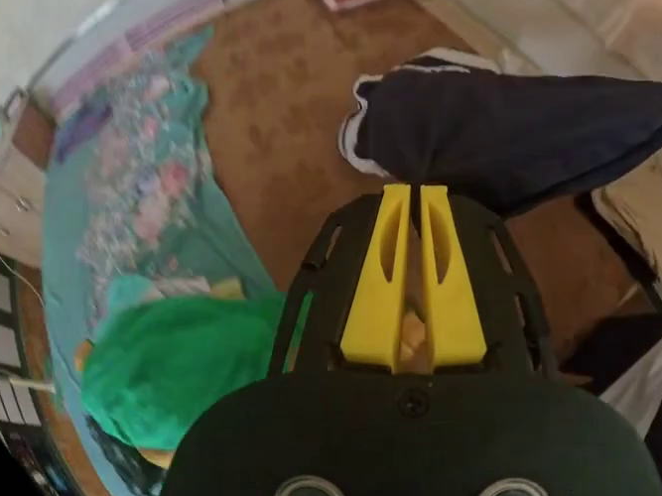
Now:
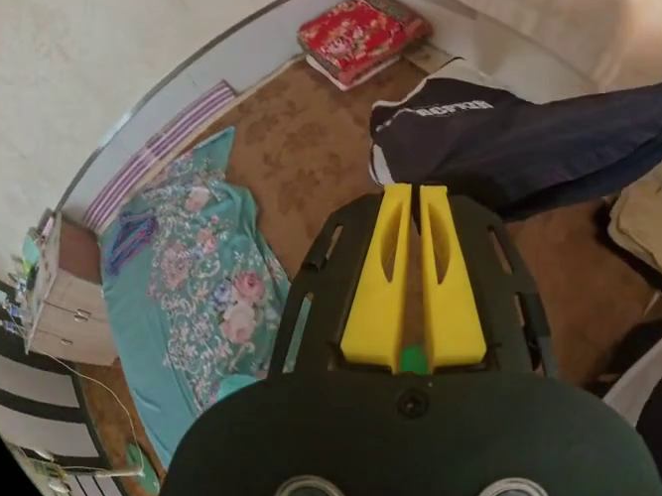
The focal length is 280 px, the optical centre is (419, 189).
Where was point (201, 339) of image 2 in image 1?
[113, 231]
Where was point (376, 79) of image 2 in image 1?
[369, 5]
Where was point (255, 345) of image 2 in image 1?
[160, 243]
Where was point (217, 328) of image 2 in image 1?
[130, 220]
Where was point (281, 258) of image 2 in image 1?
[214, 154]
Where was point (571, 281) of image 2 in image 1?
[540, 242]
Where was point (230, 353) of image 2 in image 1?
[134, 249]
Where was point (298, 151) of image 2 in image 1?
[268, 55]
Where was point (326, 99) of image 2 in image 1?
[312, 14]
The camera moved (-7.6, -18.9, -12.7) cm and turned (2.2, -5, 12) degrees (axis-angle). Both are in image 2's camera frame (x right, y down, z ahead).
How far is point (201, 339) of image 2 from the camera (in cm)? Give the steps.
Same point in image 1: (113, 231)
Lens distortion: too large to triangulate
Depth by eye ≈ 73.3 cm
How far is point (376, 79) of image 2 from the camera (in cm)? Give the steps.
Same point in image 1: (369, 5)
Lens distortion: too large to triangulate
Depth by eye ≈ 120.6 cm
